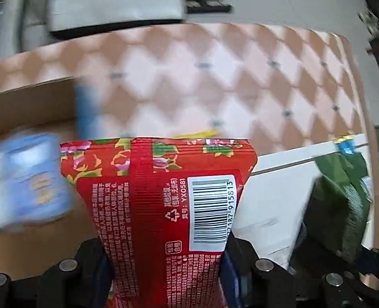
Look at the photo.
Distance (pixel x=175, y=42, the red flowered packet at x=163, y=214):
0.299 meters
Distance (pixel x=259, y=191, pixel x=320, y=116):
0.173 meters
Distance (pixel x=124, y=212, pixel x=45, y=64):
0.295 meters
